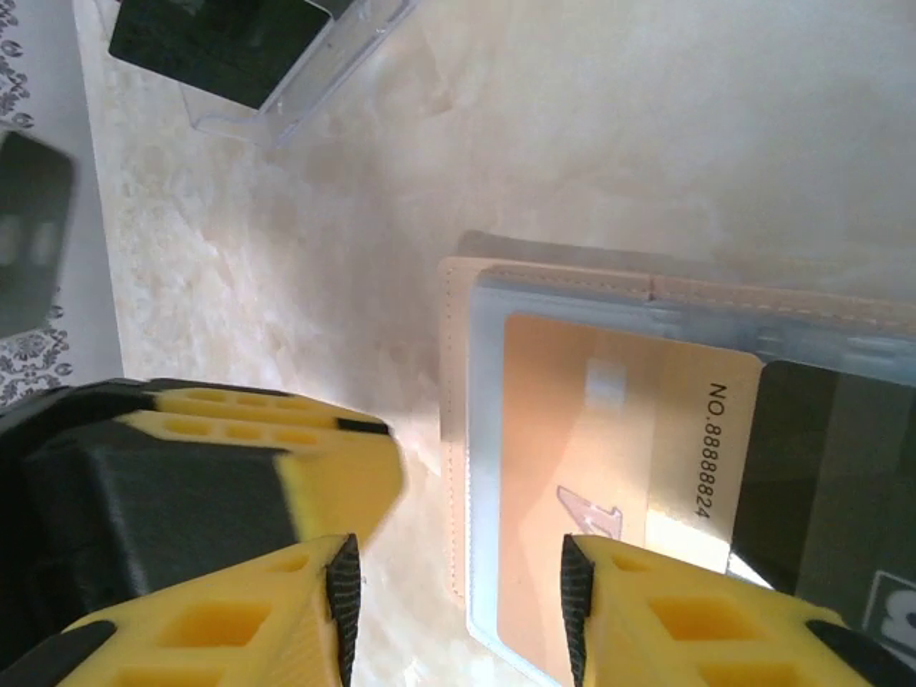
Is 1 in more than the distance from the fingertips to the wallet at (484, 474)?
No.

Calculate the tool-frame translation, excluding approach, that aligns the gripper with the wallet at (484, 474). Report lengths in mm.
7 mm to the right, 22 mm down.

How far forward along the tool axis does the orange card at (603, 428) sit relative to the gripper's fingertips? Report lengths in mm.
30 mm.

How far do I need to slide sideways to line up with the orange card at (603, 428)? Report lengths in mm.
30 mm to the right.

